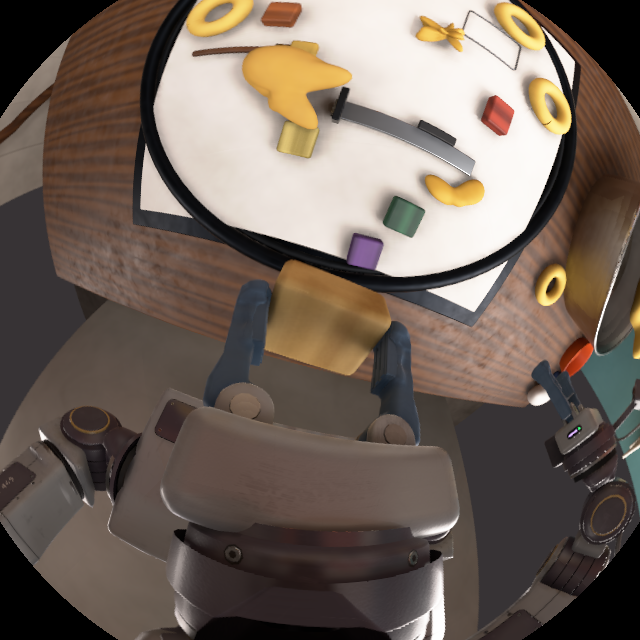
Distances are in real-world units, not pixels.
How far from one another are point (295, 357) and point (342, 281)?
50 millimetres

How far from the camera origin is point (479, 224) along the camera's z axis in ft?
1.122

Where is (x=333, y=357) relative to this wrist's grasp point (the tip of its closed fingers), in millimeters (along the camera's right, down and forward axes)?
(4, 22, 4)

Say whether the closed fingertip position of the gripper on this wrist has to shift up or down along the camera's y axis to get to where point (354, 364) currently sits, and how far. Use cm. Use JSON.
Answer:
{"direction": "down", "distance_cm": 2.7}

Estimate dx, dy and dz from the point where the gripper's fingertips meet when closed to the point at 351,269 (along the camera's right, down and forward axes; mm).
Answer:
(58, -97, 312)

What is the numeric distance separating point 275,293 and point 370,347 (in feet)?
0.189

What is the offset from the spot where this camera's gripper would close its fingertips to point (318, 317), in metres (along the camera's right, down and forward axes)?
(-0.004, 0.000, -0.013)

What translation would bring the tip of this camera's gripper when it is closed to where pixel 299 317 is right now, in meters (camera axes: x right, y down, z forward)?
(-0.014, 0.000, -0.012)

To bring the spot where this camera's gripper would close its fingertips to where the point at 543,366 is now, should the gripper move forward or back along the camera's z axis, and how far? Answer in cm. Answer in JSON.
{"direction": "forward", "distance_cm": 2.9}

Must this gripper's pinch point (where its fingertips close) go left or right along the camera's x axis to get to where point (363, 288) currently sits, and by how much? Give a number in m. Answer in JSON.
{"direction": "right", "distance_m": 0.021}

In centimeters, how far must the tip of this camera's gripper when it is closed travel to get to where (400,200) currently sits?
30.2

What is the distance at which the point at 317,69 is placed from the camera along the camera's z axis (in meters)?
0.171

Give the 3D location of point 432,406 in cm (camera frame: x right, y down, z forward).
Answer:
(96.0, 73.8, 168.8)

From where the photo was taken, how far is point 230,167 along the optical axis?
12.53 inches

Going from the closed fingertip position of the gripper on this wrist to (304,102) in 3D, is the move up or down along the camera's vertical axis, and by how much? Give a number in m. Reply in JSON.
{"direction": "up", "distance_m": 0.308}

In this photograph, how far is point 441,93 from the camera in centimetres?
20.5

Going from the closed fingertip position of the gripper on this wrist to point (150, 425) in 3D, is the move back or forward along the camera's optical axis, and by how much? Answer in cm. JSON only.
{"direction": "forward", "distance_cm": 6.9}

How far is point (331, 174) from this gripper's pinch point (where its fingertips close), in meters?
0.314

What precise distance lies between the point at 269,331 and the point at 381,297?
0.064m

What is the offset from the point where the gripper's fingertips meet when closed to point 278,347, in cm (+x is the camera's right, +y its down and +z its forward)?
(-2.7, 1.7, 0.2)
